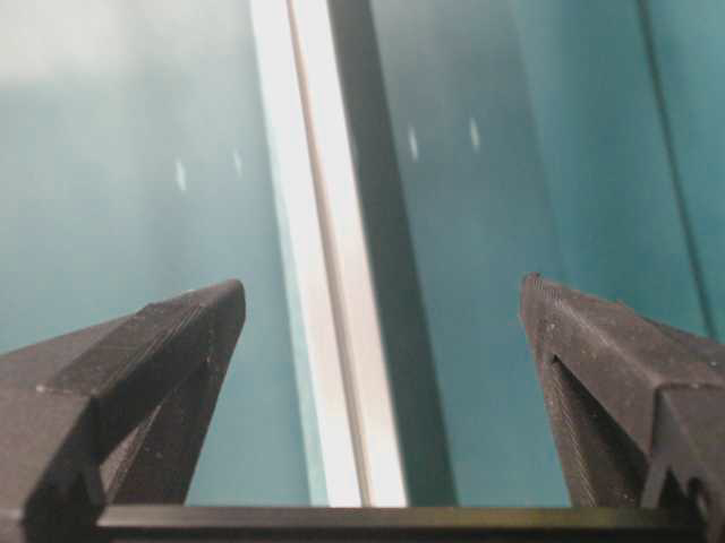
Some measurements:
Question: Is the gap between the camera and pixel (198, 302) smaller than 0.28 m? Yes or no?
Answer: Yes.

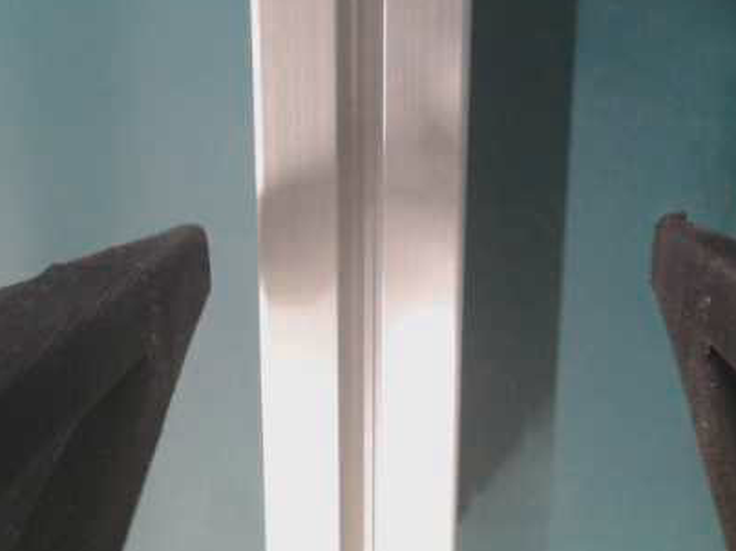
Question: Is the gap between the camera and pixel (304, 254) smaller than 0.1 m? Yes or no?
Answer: No.

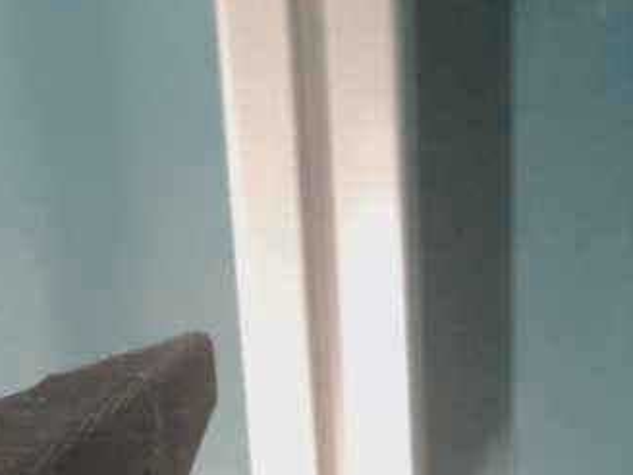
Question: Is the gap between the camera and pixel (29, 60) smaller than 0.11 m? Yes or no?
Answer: No.

